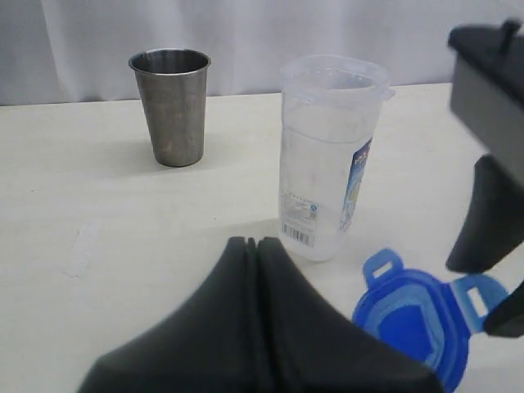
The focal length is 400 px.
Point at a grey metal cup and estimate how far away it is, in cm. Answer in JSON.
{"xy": [172, 75], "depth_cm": 41.5}
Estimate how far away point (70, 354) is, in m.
0.288
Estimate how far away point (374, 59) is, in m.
0.711
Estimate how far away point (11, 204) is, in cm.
42.7
